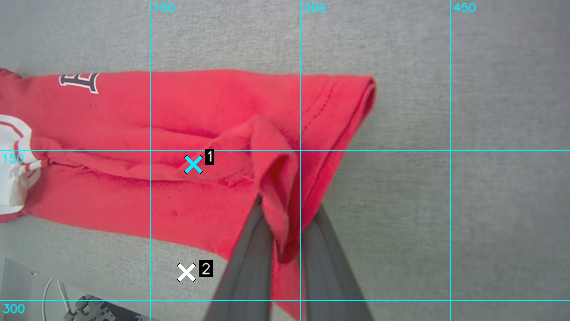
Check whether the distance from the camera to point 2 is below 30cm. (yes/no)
yes
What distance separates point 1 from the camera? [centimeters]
15.4cm
